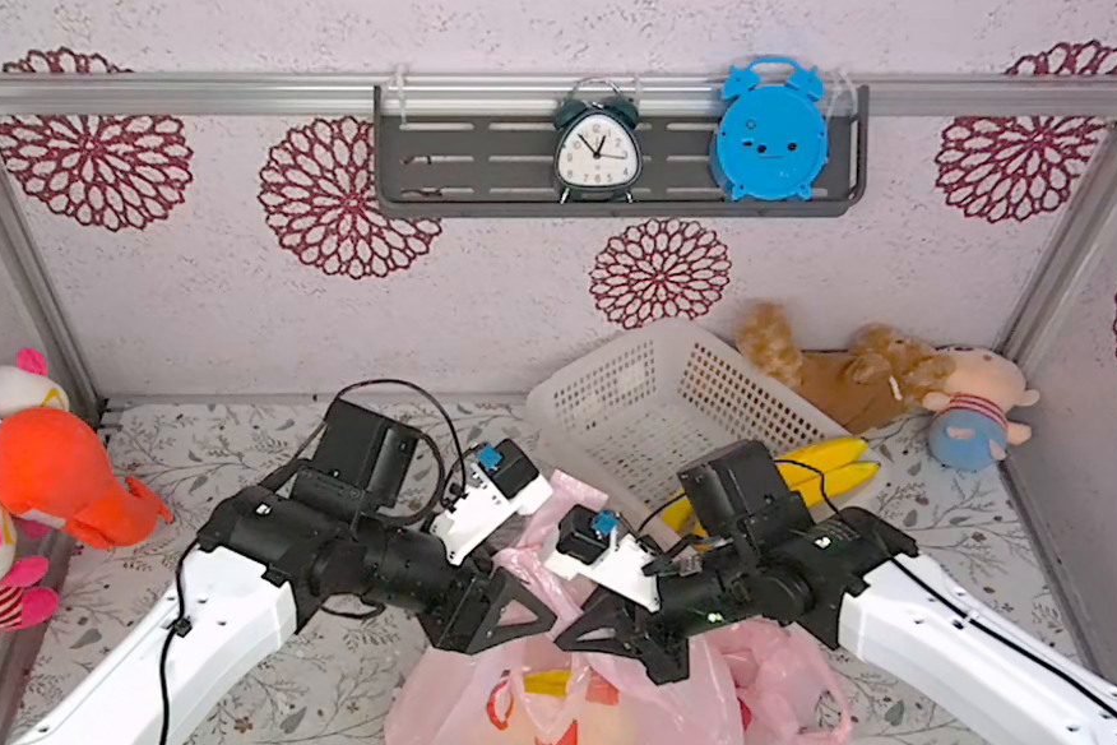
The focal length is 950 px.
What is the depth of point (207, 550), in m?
0.547
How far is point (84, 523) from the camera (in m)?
0.940
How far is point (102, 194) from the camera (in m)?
1.046
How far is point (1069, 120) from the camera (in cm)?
99.1
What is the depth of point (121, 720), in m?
0.467
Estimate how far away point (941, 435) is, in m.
1.129
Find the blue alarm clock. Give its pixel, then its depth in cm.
(772, 140), 91.7 cm
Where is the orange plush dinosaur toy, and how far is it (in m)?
(33, 462), 0.909 m
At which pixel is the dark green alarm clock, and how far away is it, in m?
(598, 149), 0.918 m
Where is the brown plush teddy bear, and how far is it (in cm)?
(883, 368), 108.4 cm
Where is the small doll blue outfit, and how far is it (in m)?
(970, 430), 1.125 m
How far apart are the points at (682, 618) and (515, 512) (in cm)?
14.5
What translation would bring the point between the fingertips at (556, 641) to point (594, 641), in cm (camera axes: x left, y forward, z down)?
-3.0, -1.1, -0.2
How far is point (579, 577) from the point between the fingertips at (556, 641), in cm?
10.2
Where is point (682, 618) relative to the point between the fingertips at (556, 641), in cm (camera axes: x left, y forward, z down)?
-8.7, -7.8, -2.9
